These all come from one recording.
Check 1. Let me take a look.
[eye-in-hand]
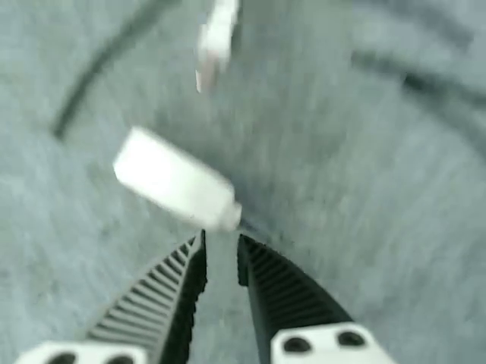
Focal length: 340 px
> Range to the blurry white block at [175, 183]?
The blurry white block at [175, 183] lies at roughly 0.128 m from the camera.
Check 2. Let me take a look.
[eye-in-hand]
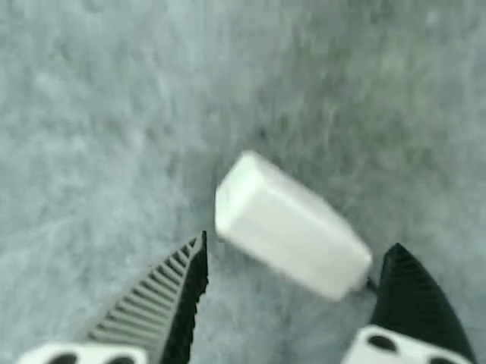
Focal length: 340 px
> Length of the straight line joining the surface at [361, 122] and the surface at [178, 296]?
The distance separating the surface at [361, 122] and the surface at [178, 296] is roughly 0.074 m.
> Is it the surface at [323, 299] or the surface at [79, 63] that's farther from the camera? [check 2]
Of the surface at [323, 299] and the surface at [79, 63], the one sitting further away is the surface at [323, 299].
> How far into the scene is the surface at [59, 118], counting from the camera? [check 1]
Looking through the camera, the surface at [59, 118] is about 0.151 m away.
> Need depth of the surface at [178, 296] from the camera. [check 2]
The distance between the lens and the surface at [178, 296] is 0.088 m.
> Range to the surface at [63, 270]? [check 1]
From where the picture was taken, the surface at [63, 270] is about 0.155 m away.
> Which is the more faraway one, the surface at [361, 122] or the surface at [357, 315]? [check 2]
Given the surface at [361, 122] and the surface at [357, 315], the farther one from the lens is the surface at [357, 315].
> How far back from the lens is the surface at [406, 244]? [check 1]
The z-distance from the camera to the surface at [406, 244] is 0.162 m.
